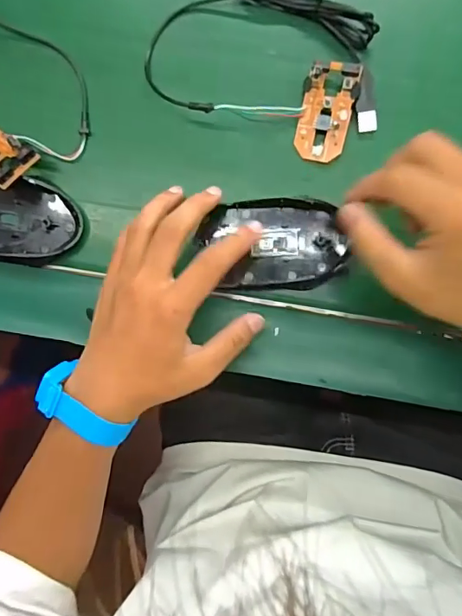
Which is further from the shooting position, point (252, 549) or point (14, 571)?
point (252, 549)

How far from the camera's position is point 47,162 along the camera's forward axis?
1.187 ft

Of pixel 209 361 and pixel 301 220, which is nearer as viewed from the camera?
pixel 209 361

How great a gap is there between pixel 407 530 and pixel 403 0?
0.443m

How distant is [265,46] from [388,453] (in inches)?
16.91

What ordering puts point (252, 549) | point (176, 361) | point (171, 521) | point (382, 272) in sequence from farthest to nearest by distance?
point (171, 521)
point (252, 549)
point (176, 361)
point (382, 272)

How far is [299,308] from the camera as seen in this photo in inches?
14.11

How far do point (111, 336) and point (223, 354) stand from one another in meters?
0.074

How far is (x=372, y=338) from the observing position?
13.95 inches

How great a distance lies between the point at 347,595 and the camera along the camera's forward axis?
37.8 centimetres

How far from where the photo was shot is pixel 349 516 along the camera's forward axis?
43.5cm

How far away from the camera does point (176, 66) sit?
1.222 feet

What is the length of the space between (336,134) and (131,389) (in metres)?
0.230

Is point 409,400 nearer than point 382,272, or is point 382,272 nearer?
point 382,272

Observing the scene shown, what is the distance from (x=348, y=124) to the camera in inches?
13.76

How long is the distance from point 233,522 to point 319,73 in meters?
0.387

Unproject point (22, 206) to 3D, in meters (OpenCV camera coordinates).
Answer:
(-0.159, -0.076, 0.371)

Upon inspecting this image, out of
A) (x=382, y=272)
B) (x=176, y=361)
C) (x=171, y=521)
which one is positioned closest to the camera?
(x=382, y=272)

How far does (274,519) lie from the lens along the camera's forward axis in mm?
436

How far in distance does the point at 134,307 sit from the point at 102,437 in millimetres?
89

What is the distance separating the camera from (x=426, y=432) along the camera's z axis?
51.8 centimetres

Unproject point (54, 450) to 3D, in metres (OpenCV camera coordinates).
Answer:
(-0.129, 0.105, 0.348)

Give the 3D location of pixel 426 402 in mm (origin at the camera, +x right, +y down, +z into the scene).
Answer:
(142, 70, 348)
